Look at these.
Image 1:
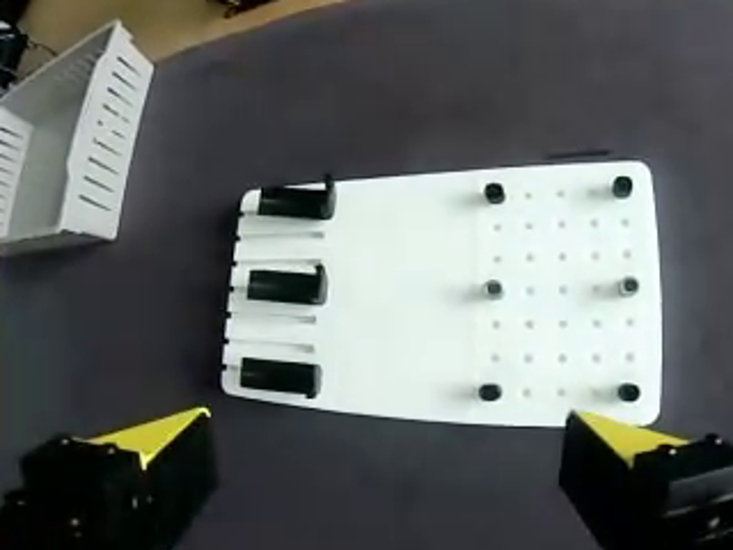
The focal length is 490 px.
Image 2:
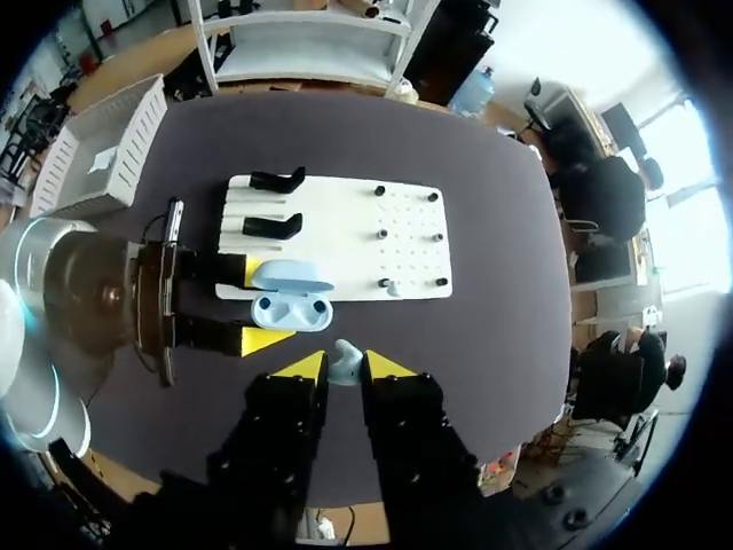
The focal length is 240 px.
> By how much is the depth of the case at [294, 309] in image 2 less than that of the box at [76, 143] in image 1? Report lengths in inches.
9.3 inches
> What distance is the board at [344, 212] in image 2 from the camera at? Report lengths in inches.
approximately 11.7 inches
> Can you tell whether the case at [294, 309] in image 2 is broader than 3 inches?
no
